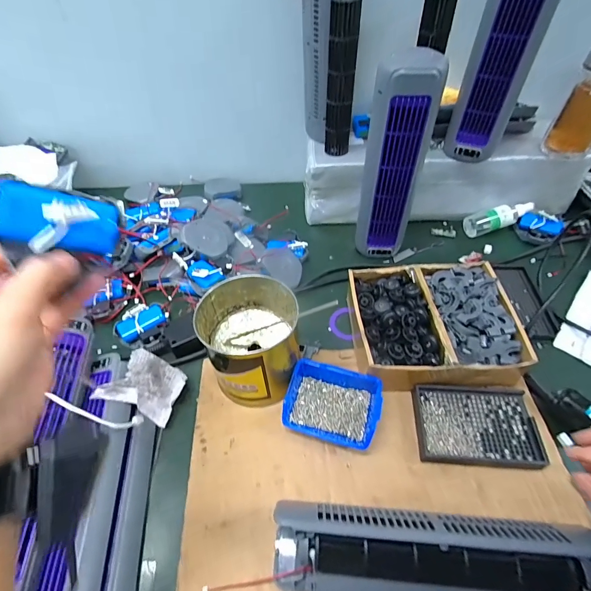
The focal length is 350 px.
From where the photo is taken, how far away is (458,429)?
1.380 ft

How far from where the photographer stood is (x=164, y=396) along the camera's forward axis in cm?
46.1

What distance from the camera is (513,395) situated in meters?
0.444

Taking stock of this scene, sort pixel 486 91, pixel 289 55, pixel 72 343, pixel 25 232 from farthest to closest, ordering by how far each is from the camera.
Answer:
pixel 289 55 → pixel 486 91 → pixel 72 343 → pixel 25 232

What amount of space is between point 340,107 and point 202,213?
32.0 cm

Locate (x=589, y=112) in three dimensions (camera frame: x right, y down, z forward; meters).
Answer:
(0.466, -0.290, 0.554)

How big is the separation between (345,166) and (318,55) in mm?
174

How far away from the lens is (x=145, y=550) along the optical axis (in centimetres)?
36.7

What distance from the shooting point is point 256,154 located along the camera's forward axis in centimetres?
94.0

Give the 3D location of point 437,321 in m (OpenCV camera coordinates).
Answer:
(0.183, 0.033, 0.452)

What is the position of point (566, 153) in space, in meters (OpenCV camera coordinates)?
(0.468, -0.245, 0.603)

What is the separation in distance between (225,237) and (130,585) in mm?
463

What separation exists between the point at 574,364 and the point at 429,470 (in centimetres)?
28.2

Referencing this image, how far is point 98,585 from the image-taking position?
32.5 centimetres

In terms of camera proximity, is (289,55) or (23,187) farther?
(289,55)

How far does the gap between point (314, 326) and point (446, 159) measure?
1.230 feet

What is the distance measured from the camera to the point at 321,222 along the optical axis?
690mm

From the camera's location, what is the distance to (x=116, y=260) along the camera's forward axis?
0.558m

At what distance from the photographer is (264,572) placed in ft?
1.141

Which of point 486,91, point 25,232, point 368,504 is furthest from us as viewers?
point 486,91

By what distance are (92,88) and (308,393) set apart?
4.796ft

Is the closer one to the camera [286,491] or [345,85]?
[286,491]

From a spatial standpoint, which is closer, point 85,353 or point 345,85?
point 85,353
